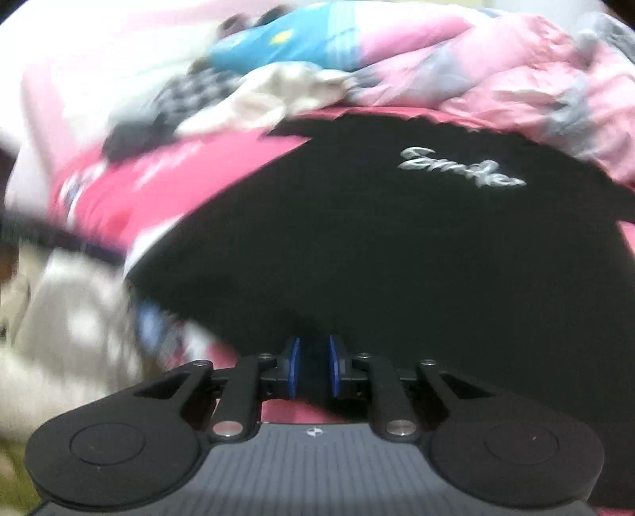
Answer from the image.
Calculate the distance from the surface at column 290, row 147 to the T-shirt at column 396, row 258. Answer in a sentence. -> The distance of the surface at column 290, row 147 from the T-shirt at column 396, row 258 is about 300 millimetres.
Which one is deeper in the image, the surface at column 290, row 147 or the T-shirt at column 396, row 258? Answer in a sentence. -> Seen from the camera, of the T-shirt at column 396, row 258 and the surface at column 290, row 147 the further one is the surface at column 290, row 147.
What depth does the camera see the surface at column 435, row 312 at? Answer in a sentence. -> Along the camera's viewing axis, the surface at column 435, row 312 is 177 millimetres out.
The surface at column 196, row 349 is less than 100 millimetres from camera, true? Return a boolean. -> false
